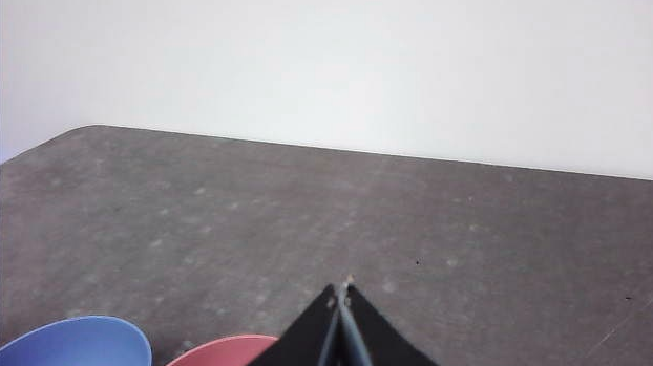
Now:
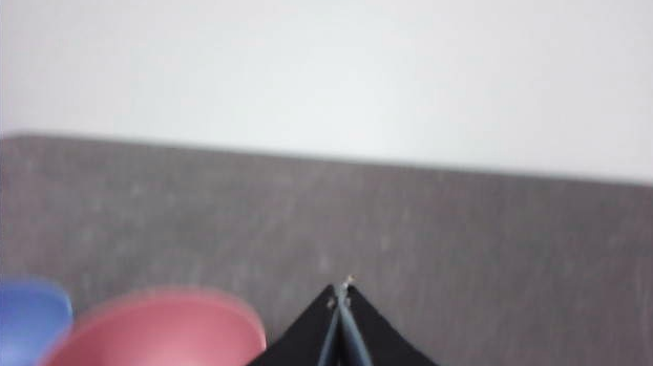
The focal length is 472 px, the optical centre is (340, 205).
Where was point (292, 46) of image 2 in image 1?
[353, 39]
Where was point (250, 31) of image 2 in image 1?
[309, 25]
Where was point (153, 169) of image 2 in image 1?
[216, 169]
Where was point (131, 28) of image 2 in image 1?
[190, 24]
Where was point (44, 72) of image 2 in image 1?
[107, 69]
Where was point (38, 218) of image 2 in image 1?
[110, 225]
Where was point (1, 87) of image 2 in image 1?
[67, 83]
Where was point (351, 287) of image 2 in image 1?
on the gripper
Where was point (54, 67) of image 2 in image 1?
[116, 64]
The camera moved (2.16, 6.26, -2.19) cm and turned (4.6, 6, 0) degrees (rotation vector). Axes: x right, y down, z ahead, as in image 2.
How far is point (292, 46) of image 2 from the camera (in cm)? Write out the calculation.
Same point in image 1: (353, 39)
Lens distortion: small
Without the rotation = (353, 39) rotated by (-4.6, -6, 0) degrees = (304, 80)
Parallax in y = 80 - 46 = 34 px
Pixels from centre = 80 - 205 = -125 px
Depth = (focal length * move down - pixels from centre * move ahead) / parallax = (472 * 6.26 - (-125) * (-2.19)) / 34 = (2954.72 - 273.75) / 34 = 2680.97 / 34 = 78.9 cm
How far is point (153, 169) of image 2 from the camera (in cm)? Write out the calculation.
Same point in image 1: (216, 169)
Lens distortion: small
Without the rotation = (216, 169) rotated by (-4.6, -6, 0) degrees = (162, 206)
Parallax in y = 206 - 169 = 37 px
Pixels from centre = 206 - 205 = 1 px
Depth = (focal length * move down - pixels from centre * move ahead) / parallax = (472 * 6.26 - 1 * (-2.19)) / 37 = (2954.72 - (-2.19)) / 37 = 2956.91 / 37 = 79.9 cm
